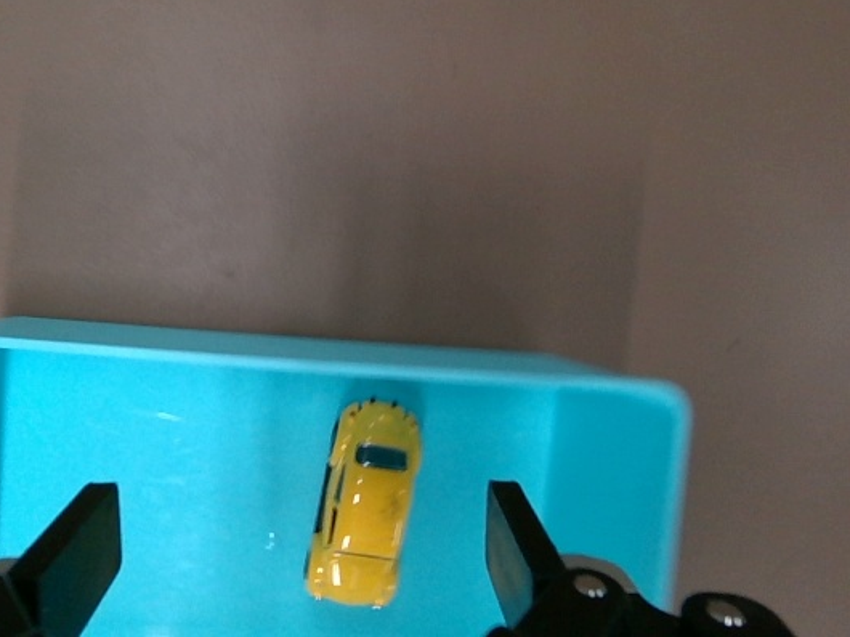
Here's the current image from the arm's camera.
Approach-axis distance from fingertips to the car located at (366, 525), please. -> approx. 114mm
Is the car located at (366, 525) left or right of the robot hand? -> right
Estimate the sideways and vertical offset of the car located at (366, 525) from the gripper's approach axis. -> 21mm to the right, 70mm down
